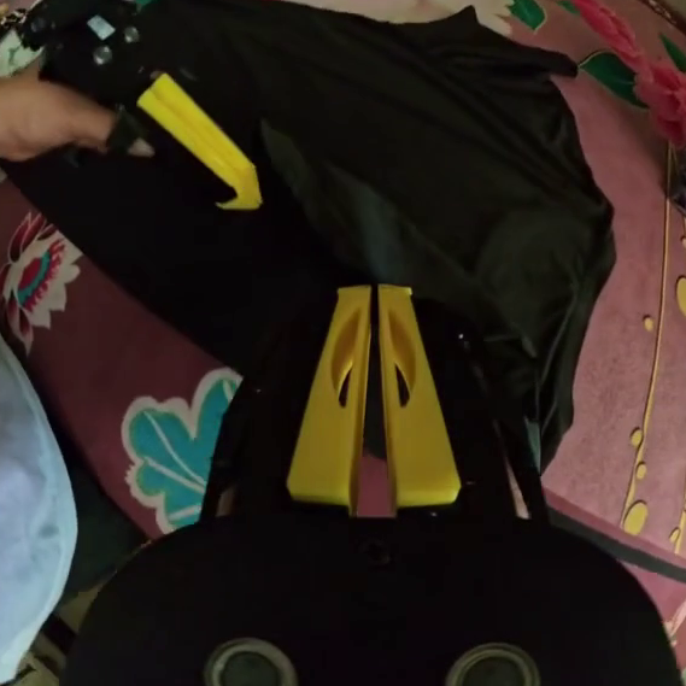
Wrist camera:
larger camera distance pixel (449, 253) or pixel (321, 468): Pixel (449, 253)
nearest pick (pixel (356, 21), pixel (587, 209)): Pixel (587, 209)
pixel (136, 363) range from camera: 29.6 cm
camera depth of pixel (586, 446): 28.1 cm
Euclidean distance pixel (587, 209) to pixel (321, 468): 41.4 cm
